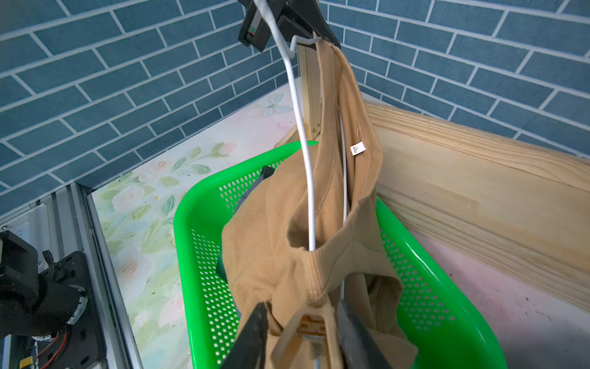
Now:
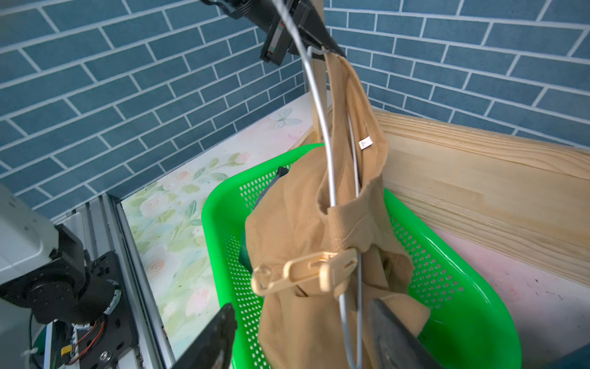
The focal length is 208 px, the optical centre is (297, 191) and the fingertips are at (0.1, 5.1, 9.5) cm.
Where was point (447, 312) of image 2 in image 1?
[435, 335]
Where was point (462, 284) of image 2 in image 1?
[454, 313]
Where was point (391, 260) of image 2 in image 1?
[379, 279]
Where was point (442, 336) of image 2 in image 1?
[428, 357]
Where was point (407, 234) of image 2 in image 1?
[399, 251]
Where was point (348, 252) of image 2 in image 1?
[323, 311]
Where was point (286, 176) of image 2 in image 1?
[270, 178]
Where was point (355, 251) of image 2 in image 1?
[330, 308]
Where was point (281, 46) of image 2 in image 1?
[263, 27]
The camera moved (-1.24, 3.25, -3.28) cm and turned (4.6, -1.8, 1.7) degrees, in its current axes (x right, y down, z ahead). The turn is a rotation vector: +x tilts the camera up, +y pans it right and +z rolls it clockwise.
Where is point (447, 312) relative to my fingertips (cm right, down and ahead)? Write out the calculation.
Match in image 1: (435, 335)
Lens distortion: small
With the camera's turn undone = (435, 335) rotated by (-4.6, 1.8, -1.7) degrees = (459, 360)
Parallax in y = 360 − 312 = 48 px
Pixels from centre = 360 − 191 = 169 px
Depth = (focal length × move down − pixels from centre × move ahead) / parallax = (208 × 3.25 − 169 × (-3.28)) / 48 = (676 − (-554.32)) / 48 = 1230.32 / 48 = 25.6 cm
Right of the camera ≈ 18.5 cm
Down from the camera ≈ 13.9 cm
Offset = (right, down, depth) − fingertips = (18.5, 13.9, 25.6) − (0.1, 5.1, 9.5) = (18.4, 8.8, 16.1) cm
Between the fingers? no
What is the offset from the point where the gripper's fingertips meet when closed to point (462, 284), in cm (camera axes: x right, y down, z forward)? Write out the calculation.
Match in image 1: (454, 313)
Lens distortion: small
With the camera's turn undone = (454, 313) rotated by (-4.6, 1.8, -1.7) degrees = (477, 335)
Parallax in y = 335 − 284 = 51 px
Pixels from centre = 335 − 191 = 144 px
Depth = (focal length × move down − pixels from centre × move ahead) / parallax = (208 × 3.25 − 144 × (-3.28)) / 51 = (676 − (-472.32)) / 51 = 1148.32 / 51 = 22.5 cm
Right of the camera ≈ 17.9 cm
Down from the camera ≈ 9.5 cm
Offset = (right, down, depth) − fingertips = (17.9, 9.5, 22.5) − (0.1, 5.1, 9.5) = (17.8, 4.4, 13.0) cm
Between the fingers? no
